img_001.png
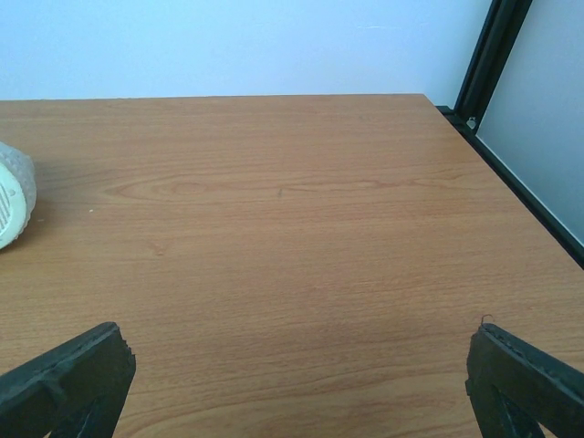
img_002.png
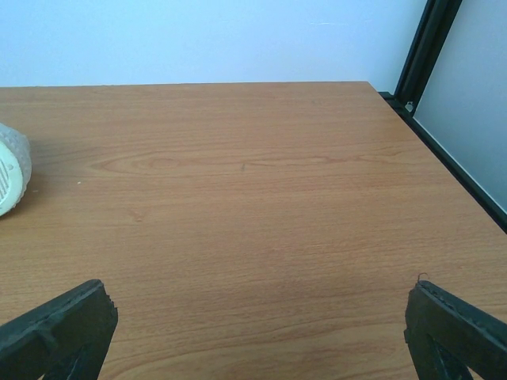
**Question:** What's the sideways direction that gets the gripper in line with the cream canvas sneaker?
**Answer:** Left.

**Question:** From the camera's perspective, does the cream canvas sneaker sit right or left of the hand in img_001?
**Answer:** Left.

